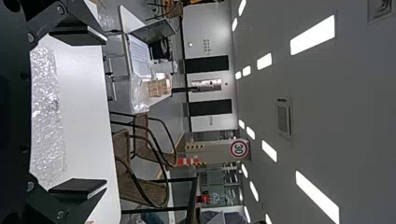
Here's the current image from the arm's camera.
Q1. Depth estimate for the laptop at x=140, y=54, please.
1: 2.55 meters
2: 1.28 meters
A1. 2

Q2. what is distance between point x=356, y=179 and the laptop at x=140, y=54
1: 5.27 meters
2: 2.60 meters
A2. 2

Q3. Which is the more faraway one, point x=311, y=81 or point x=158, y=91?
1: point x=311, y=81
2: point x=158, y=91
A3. 1

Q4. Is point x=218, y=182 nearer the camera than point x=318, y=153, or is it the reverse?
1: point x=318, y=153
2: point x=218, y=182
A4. 1

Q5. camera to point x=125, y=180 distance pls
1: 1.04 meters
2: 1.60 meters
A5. 2

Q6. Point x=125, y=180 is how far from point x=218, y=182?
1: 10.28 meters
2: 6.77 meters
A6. 1

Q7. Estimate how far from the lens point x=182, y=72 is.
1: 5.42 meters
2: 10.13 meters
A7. 2

